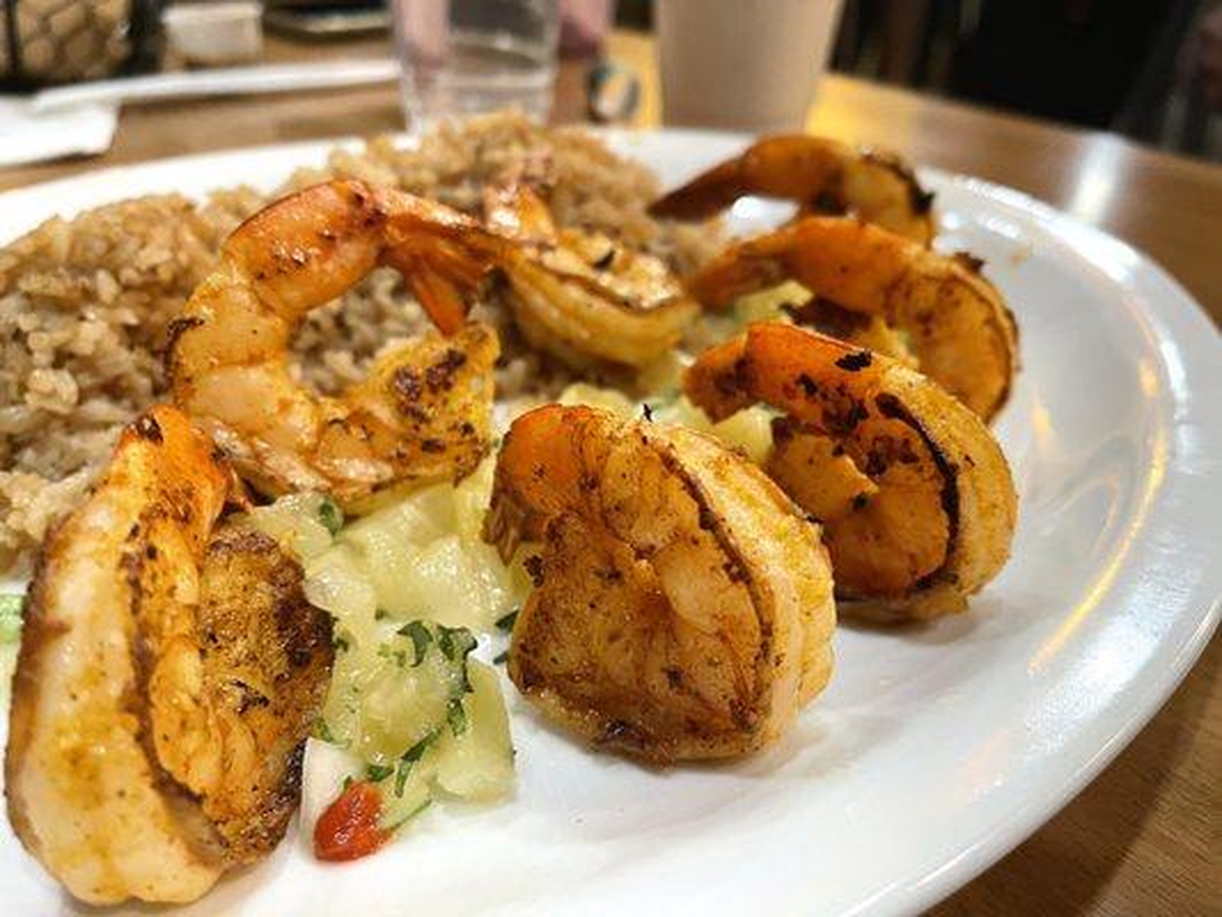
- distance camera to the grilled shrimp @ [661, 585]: 22 centimetres
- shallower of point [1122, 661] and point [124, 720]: point [124, 720]
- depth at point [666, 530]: 22 centimetres
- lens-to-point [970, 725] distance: 22 centimetres
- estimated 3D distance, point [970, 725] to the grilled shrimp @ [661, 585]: 4 centimetres
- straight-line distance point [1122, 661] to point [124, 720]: 12 centimetres
